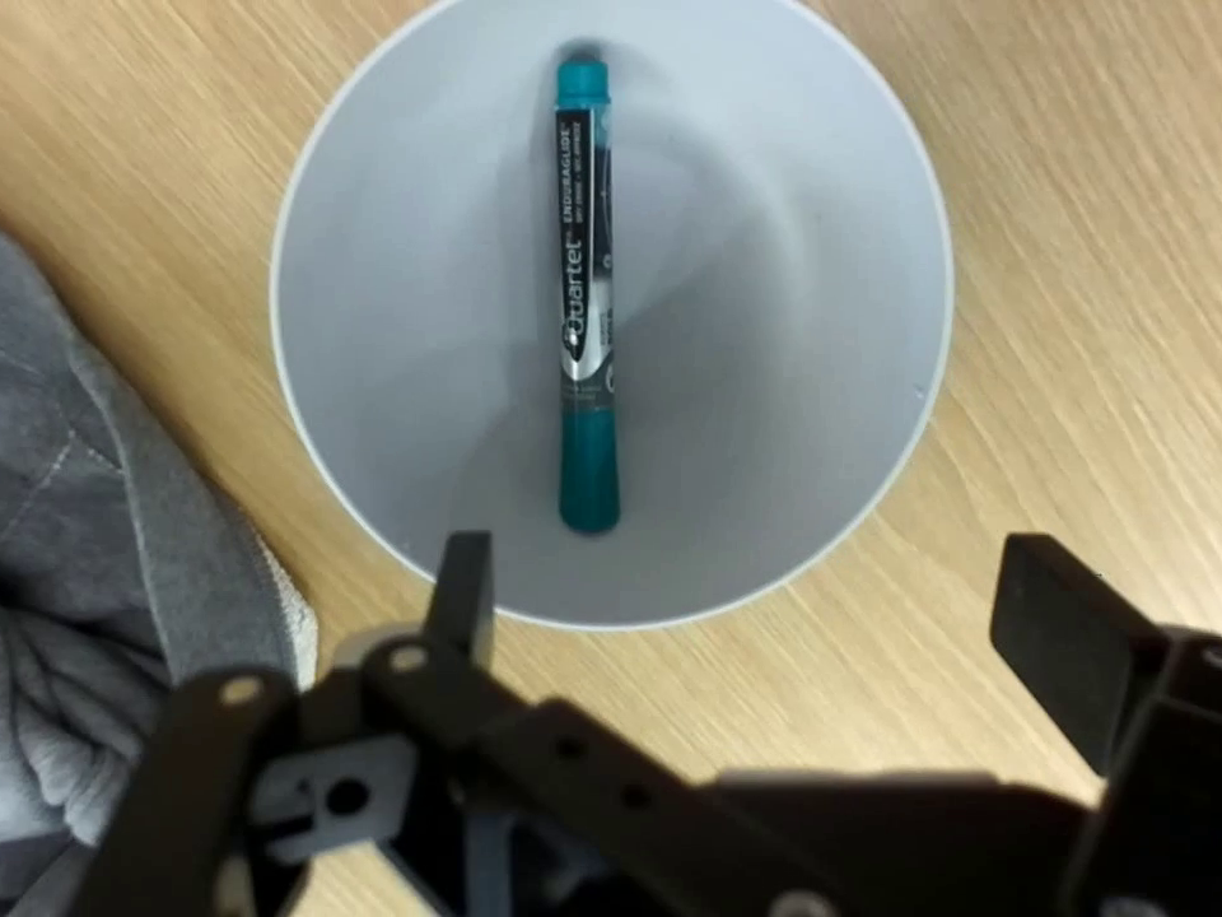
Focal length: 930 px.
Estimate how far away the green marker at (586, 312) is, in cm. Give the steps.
Real size ≈ 13.4 cm
Edges: (584, 57), (589, 534)
Apparent size = √((589 − 584)² + (534 − 57)²) = 477 px
Distance from the camera = focal length × real size ÷ apparent size = 930 × 13.4 ÷ 477 = 26.1 cm
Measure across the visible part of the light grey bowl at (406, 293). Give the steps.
Real size ≈ 17.0 cm
Edges: (271, 314), (952, 314)
Apparent size = 952 − 271 = 681 px
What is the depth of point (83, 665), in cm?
30.5
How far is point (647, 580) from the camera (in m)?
0.272
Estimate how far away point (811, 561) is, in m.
0.254
